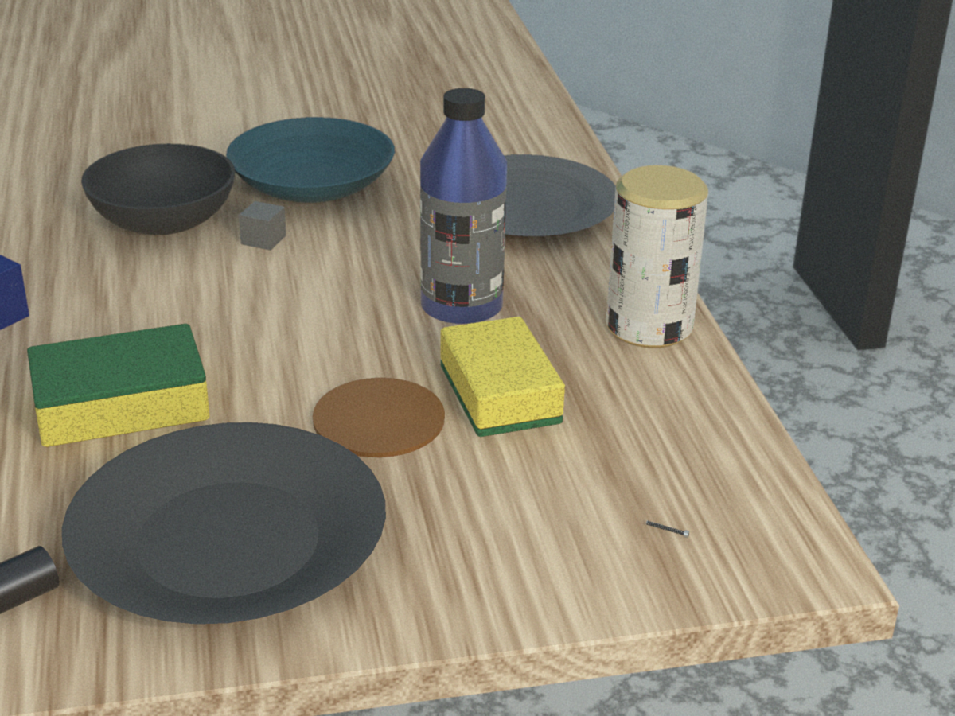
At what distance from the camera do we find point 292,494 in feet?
3.076

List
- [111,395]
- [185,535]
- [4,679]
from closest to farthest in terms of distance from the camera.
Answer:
[4,679]
[185,535]
[111,395]

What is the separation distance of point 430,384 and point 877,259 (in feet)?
6.222

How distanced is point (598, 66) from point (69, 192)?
2.651 metres

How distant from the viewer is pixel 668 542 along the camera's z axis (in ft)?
2.984

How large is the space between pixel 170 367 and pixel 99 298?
181 mm

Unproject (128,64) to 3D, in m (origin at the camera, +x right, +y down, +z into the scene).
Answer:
(-0.368, -0.309, 1.558)

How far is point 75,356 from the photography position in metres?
1.009

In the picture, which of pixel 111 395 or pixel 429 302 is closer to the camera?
pixel 111 395

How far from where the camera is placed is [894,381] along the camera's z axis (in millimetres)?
2790

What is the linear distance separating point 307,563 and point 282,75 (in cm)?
78.5

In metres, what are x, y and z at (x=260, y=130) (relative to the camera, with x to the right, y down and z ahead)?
(-0.197, -0.207, 1.346)

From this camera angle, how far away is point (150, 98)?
148.3 cm

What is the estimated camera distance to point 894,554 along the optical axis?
2365 millimetres

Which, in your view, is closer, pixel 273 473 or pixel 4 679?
pixel 4 679

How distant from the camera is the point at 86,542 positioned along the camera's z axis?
2.869 feet

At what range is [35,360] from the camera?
1.003 meters
